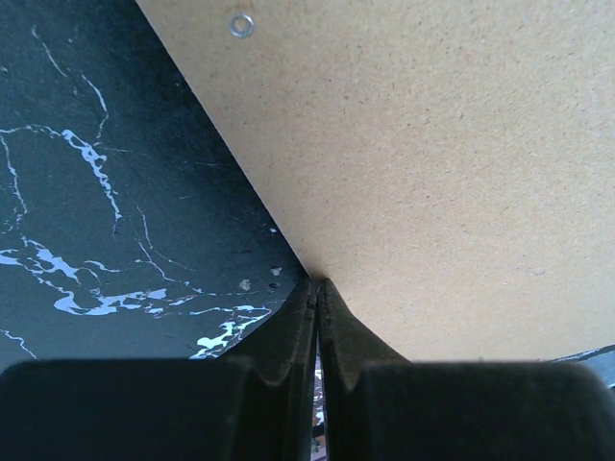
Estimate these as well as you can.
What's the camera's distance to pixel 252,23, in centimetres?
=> It's 7.0 cm away.
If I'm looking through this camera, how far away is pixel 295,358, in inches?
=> I'd say 3.0 in.
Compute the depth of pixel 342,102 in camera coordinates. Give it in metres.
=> 0.086 m from the camera.
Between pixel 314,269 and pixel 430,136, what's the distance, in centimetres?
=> I'd say 5.8 cm.
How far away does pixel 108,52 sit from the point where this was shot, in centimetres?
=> Close to 7.0 cm.
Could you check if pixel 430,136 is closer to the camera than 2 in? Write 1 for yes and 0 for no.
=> 0
